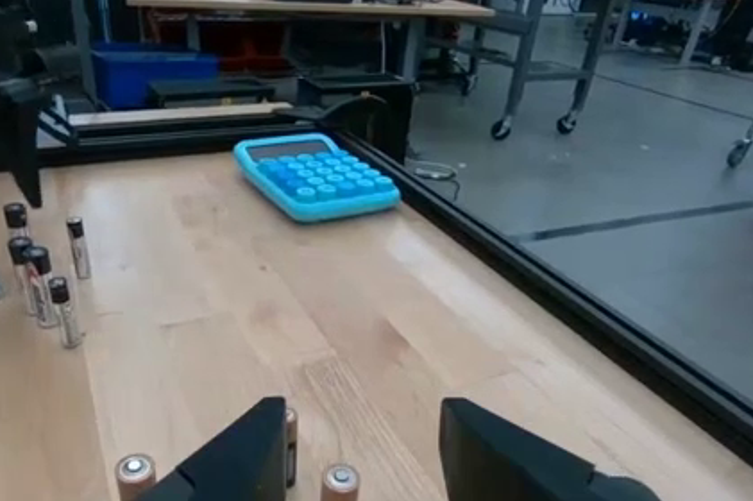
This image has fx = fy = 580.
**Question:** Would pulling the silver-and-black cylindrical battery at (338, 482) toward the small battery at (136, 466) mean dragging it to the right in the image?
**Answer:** no

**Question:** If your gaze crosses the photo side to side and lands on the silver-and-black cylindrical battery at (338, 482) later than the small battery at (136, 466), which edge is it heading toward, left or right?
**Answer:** right

